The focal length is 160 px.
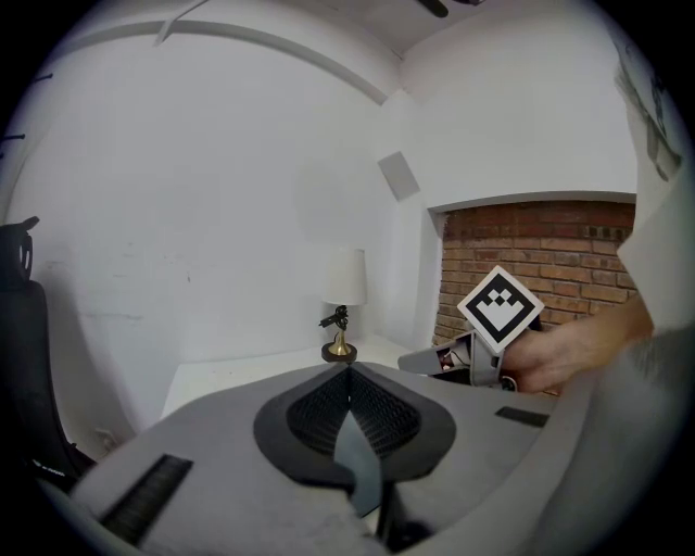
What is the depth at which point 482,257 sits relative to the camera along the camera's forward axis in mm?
669

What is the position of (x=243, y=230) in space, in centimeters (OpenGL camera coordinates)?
(-32.5, 14.9, -45.3)

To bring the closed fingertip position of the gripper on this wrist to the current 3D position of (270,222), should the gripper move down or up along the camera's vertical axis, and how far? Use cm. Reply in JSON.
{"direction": "up", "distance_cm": 24.1}

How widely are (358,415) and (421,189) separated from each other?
92.5 centimetres

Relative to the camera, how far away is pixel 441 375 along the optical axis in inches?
6.56

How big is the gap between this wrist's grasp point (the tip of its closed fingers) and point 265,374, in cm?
45.4

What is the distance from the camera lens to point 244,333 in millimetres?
469

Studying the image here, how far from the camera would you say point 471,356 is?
0.435 ft

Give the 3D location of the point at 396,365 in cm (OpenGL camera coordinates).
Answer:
(17.5, -31.0, -52.6)

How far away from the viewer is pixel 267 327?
513 millimetres

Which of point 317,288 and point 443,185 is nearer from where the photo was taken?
point 317,288

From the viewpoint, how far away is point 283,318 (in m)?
0.545

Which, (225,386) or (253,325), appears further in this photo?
(253,325)

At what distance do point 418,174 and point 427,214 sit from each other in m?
0.214

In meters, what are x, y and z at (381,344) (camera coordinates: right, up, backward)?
(0.153, -0.298, -0.693)

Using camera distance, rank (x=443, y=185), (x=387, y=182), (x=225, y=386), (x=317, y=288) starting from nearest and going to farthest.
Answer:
1. (x=225, y=386)
2. (x=317, y=288)
3. (x=443, y=185)
4. (x=387, y=182)

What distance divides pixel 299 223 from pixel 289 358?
1.577 ft

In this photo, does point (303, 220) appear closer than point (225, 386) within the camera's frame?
No

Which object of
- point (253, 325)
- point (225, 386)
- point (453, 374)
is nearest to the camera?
point (453, 374)

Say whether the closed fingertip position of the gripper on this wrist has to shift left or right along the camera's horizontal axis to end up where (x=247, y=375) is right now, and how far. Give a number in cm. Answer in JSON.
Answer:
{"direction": "left", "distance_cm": 29.8}

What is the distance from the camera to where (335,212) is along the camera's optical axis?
2.091 feet

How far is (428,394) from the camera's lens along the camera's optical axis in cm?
6.0

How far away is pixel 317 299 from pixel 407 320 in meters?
0.469

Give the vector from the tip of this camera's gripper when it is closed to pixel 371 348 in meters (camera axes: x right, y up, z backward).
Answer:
(0.095, -0.243, -0.546)

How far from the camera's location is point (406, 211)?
81.0 cm

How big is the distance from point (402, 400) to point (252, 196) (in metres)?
0.607

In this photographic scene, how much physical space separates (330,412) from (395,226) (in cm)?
89.7
